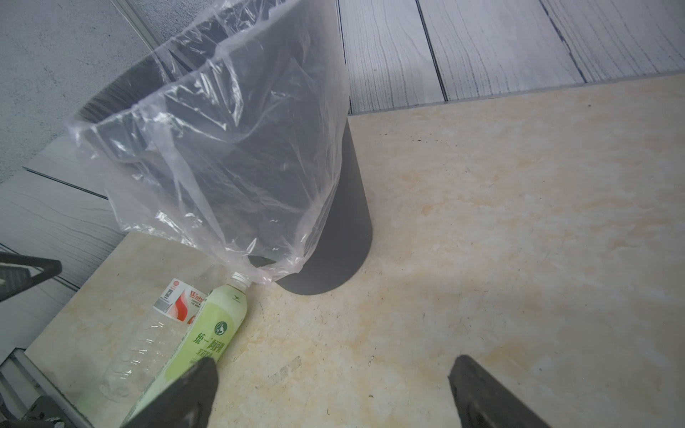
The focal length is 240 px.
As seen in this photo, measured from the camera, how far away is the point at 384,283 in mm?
325

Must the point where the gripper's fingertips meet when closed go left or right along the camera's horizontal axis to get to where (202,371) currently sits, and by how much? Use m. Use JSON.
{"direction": "left", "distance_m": 0.048}

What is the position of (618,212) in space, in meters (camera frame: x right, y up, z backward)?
(0.333, 0.010, -0.283)

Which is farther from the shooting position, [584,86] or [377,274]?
[584,86]

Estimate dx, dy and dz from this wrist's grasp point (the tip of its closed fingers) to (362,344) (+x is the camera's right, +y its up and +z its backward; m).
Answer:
(0.029, -0.089, -0.195)

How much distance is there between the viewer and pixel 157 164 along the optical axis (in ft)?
0.46

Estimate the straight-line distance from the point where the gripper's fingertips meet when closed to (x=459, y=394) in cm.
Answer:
4.5

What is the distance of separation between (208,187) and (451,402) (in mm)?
280

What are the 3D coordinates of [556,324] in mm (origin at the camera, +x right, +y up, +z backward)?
(222, -98, -243)

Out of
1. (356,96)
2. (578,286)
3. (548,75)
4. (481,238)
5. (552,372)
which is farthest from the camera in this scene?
(356,96)

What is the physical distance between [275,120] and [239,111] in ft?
0.07

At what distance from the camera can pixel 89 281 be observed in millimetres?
545

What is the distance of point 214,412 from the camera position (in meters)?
0.30

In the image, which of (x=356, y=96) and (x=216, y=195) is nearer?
(x=216, y=195)

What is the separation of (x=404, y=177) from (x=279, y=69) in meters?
0.32

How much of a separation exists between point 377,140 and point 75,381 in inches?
26.24

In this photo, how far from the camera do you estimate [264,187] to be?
0.537 ft

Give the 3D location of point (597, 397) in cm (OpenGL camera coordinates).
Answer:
(22.5, -14.2, -20.7)

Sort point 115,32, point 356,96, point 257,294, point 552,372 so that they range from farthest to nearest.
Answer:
1. point 115,32
2. point 356,96
3. point 257,294
4. point 552,372

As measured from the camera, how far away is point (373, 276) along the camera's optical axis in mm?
334

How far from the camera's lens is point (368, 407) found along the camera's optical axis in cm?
25.4

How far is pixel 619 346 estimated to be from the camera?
8.67 inches

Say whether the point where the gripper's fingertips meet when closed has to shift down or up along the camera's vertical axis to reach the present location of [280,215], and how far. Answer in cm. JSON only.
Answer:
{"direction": "up", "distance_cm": 5.4}

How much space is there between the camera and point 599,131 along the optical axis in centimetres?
35.0

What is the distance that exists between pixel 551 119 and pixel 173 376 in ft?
2.08

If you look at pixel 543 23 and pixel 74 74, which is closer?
pixel 543 23

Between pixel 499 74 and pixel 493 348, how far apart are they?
1.490 feet
